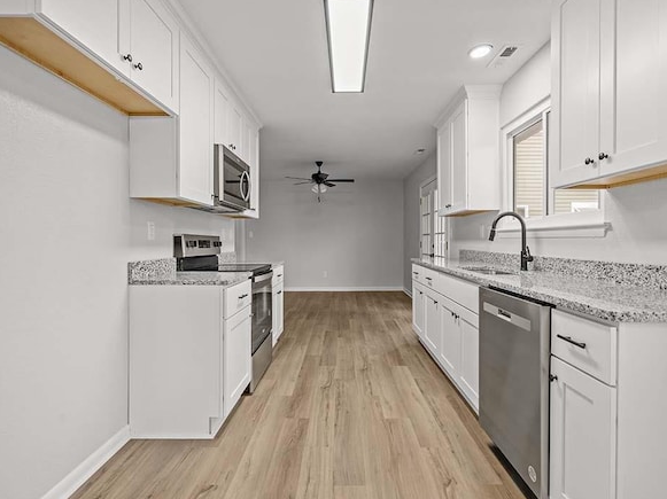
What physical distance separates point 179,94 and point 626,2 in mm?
2238

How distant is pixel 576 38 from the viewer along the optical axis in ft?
6.01

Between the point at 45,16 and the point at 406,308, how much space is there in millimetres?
5869

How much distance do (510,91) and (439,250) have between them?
3.06m

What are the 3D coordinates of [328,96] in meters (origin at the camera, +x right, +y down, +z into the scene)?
(-0.04, -1.44, 3.68)

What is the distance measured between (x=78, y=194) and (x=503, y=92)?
3.30 metres

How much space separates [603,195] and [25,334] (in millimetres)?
2778

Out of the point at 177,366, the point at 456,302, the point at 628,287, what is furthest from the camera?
the point at 456,302

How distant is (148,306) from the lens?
2.21m

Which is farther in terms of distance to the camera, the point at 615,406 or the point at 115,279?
the point at 115,279

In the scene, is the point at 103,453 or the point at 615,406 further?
the point at 103,453

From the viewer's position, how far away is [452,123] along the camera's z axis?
3.91 meters

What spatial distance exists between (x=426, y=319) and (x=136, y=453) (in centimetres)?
258

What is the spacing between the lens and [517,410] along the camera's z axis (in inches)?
65.6

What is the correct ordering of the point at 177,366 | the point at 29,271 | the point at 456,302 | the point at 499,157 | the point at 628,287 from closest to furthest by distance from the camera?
the point at 29,271 < the point at 628,287 < the point at 177,366 < the point at 456,302 < the point at 499,157

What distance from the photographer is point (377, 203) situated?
8.64 metres

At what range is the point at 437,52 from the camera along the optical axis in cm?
282

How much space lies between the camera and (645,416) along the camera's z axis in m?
1.13

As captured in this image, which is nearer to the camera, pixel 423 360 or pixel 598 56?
pixel 598 56

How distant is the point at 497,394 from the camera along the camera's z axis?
1.88 m

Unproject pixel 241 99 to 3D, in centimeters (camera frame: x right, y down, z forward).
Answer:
(-87, -144, 374)

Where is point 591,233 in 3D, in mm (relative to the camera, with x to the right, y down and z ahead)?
(1456, -91, 2136)

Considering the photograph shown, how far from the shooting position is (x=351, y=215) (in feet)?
28.3
